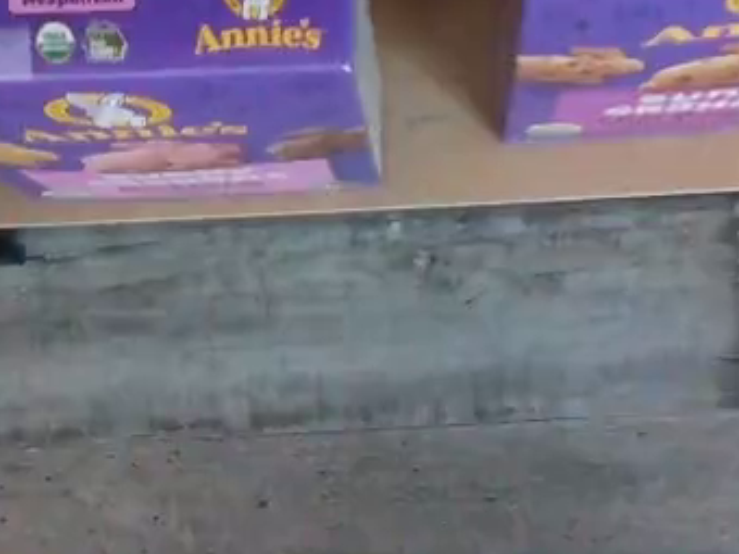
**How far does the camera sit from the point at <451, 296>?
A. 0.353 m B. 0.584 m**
B

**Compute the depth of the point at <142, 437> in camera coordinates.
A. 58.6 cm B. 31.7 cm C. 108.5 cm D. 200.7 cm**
A

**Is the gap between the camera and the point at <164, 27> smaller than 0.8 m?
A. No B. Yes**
B

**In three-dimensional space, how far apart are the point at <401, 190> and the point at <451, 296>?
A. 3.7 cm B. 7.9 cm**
B

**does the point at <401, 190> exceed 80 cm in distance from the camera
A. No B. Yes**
A

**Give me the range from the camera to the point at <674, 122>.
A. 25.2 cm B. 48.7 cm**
B

